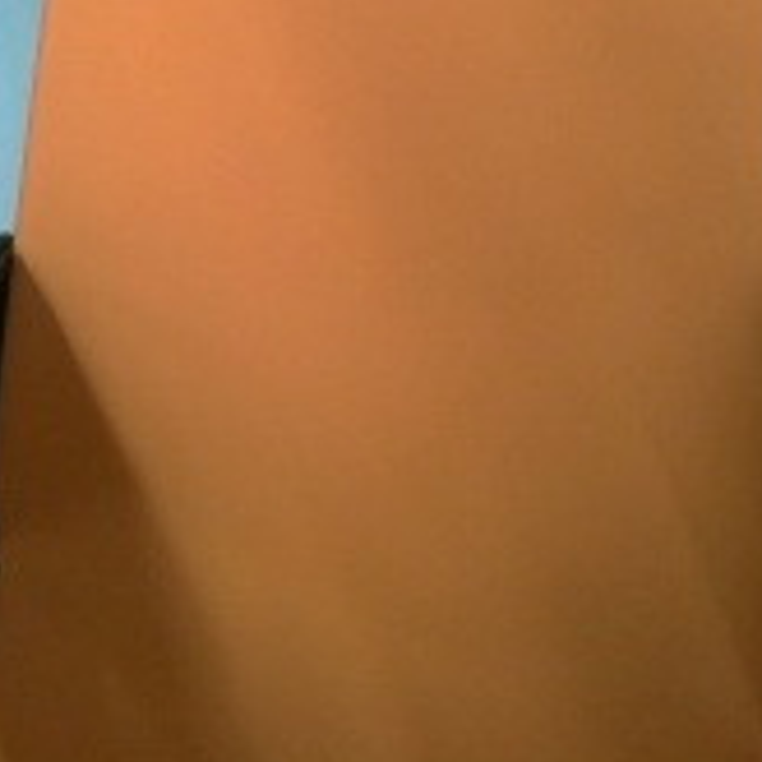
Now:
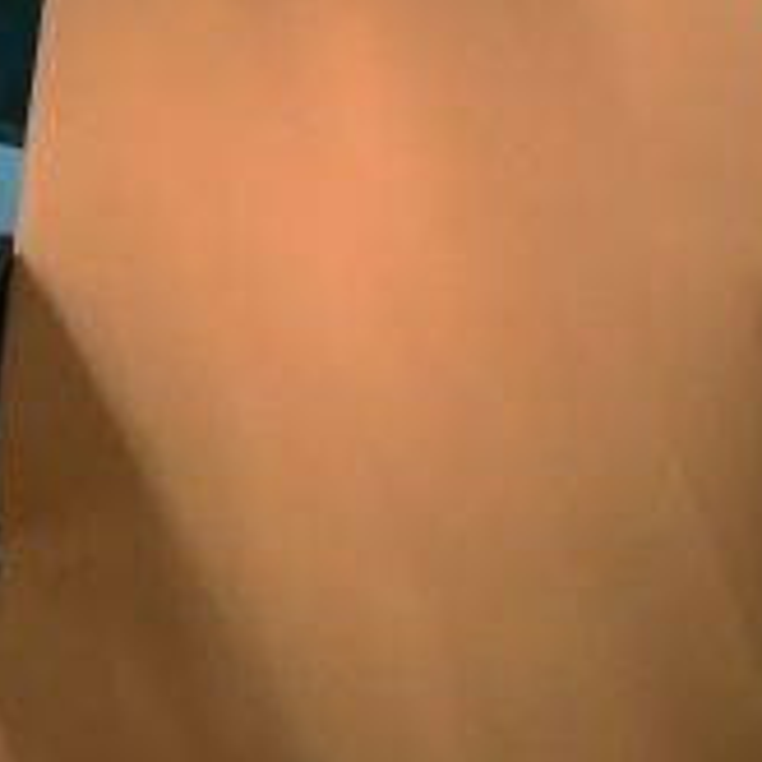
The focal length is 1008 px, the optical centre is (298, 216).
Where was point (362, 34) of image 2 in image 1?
moved
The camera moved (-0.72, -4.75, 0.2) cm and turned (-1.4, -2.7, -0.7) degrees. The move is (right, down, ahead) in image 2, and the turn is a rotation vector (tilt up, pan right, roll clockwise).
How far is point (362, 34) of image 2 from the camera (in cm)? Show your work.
Same point in image 1: it moved, so can't triangulate
Depth ≈ 8.5 cm
